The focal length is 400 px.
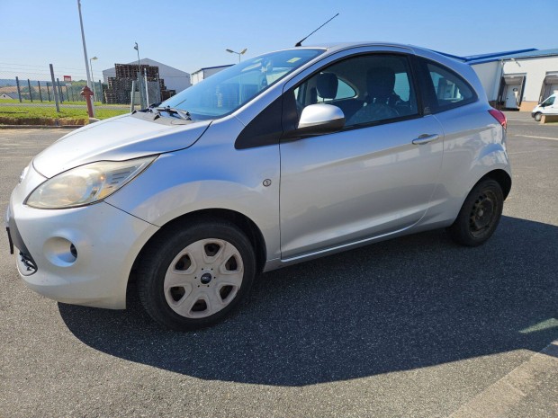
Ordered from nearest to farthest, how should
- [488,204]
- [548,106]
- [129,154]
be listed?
1. [129,154]
2. [488,204]
3. [548,106]

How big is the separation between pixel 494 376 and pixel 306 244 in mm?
1258

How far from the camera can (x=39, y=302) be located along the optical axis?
2.68 meters

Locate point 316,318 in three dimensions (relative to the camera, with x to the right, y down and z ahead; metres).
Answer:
(0.24, 0.69, 2.53)

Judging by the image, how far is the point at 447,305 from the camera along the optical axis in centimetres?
271

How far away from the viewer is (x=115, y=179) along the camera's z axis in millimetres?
2057

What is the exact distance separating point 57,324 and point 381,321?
1987mm

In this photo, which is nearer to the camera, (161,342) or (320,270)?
(161,342)

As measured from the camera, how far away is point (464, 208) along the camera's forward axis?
3.45 m

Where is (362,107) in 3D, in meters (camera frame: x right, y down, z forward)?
(0.59, -0.72, 2.83)

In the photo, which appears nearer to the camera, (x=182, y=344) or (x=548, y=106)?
(x=182, y=344)

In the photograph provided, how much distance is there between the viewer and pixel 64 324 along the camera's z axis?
2.44 metres

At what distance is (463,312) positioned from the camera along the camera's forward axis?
2625 millimetres

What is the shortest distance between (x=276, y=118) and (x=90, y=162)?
1.07 metres

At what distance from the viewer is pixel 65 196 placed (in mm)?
2064

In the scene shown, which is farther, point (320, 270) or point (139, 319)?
point (320, 270)

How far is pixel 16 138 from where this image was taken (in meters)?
10.6

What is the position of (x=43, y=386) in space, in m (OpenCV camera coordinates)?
(-1.14, 0.86, 1.94)

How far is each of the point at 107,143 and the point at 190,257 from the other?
31.3 inches

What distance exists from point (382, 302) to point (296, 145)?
1.22 metres

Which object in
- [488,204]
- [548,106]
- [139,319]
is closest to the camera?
[139,319]

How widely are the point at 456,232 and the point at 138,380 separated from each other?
284 centimetres

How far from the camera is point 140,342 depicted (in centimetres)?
228
